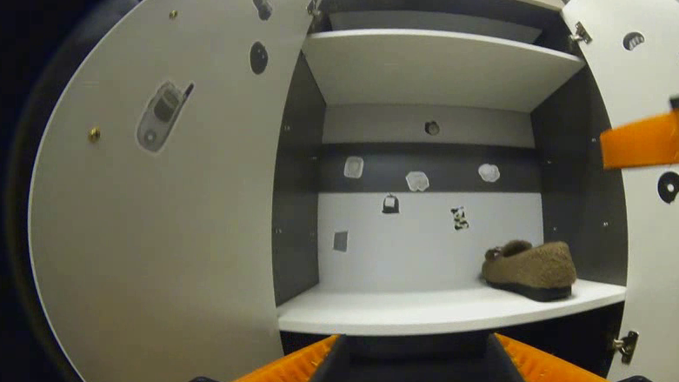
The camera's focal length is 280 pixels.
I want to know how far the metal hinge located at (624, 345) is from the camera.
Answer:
152 mm
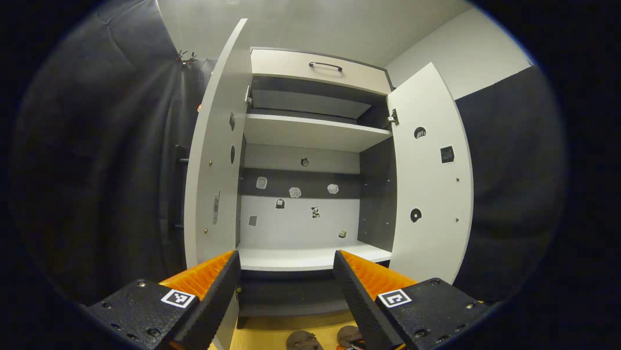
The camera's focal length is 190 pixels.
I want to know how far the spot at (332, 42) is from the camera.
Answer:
1490 mm
